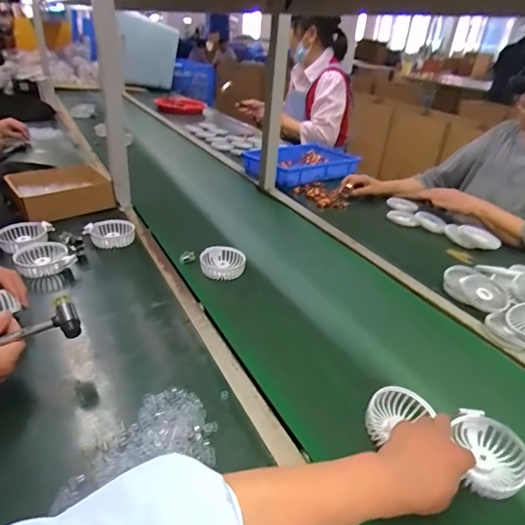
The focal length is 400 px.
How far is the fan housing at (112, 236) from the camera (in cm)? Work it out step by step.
Edge pixels: (82, 233), (135, 227)
Physical size: about 11.5 cm
Size in the image = sqrt((135 - 82)^2 + (233 - 227)^2) = 53 px
Depth = focal length * physical size / size in the image = 400 * 11.5 / 53 = 86.8 cm
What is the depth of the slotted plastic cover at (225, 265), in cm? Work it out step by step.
Edge pixels: (199, 263), (246, 263)
Physical size: about 9.5 cm
Size in the image = 246 - 199 = 47 px
Depth = focal length * physical size / size in the image = 400 * 9.5 / 47 = 80.9 cm
